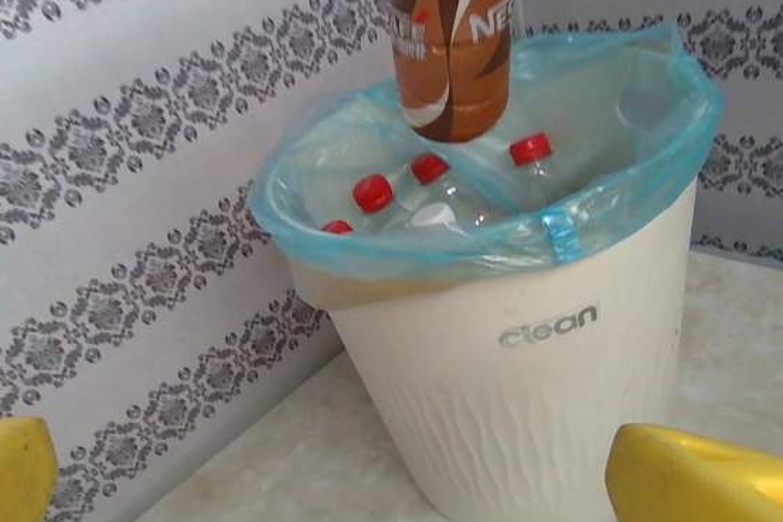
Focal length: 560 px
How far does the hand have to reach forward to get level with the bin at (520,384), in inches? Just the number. 6.7
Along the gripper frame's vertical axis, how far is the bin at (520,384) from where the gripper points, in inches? down: 5.0
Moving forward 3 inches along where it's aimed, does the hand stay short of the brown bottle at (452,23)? yep
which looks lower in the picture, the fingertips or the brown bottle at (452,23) the fingertips
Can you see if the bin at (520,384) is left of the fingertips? nope
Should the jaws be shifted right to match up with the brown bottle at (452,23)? yep
